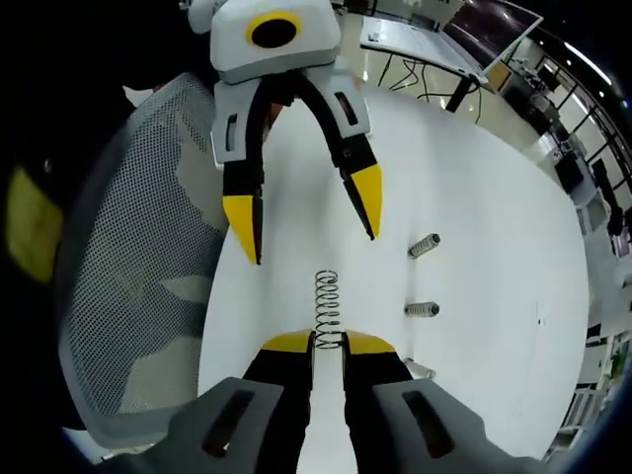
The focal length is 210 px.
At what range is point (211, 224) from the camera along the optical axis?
0.26 meters

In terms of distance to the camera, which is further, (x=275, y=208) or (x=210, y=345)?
(x=275, y=208)

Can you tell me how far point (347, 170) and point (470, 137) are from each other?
45.2 centimetres

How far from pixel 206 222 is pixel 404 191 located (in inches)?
11.14

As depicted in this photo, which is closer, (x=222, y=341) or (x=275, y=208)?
(x=222, y=341)

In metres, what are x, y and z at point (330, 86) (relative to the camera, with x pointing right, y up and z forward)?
(0.005, 0.103, 0.111)

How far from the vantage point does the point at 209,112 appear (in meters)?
0.20

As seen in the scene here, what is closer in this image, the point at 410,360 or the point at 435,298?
the point at 410,360

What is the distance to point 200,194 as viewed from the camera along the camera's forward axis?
235 millimetres

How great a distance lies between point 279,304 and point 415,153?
31.7 centimetres

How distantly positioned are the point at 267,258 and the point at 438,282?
0.728ft

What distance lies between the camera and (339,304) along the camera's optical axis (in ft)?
0.74

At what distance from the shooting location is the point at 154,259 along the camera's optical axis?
0.580 ft

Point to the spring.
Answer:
[326,305]

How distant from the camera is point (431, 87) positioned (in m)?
1.60

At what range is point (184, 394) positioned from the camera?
176 mm

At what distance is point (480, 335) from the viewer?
0.722ft

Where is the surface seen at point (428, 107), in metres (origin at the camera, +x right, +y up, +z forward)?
(0.248, 0.318, 0.376)
